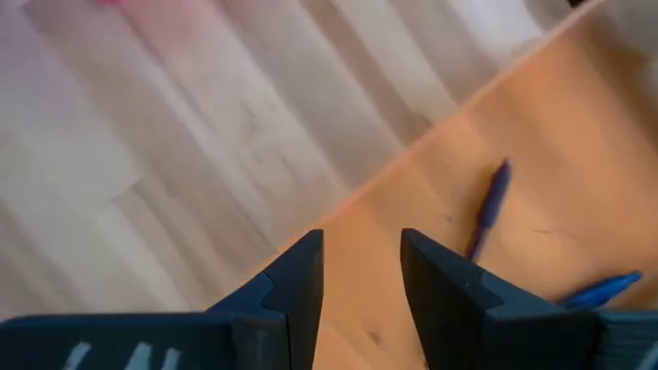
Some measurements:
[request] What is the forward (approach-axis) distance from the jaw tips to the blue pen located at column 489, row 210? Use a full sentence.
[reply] Counting only the direction the gripper points, the blue pen located at column 489, row 210 is ahead of the jaw tips by 9.2 cm.
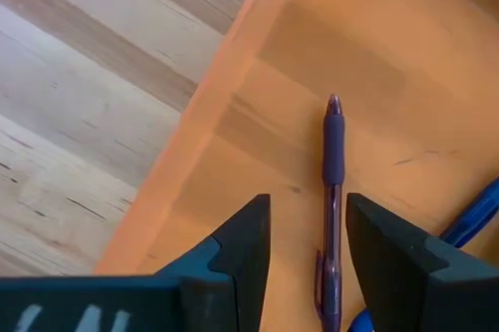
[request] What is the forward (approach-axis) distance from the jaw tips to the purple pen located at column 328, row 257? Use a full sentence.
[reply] Counting only the direction the gripper points, the purple pen located at column 328, row 257 is ahead of the jaw tips by 4.8 cm.
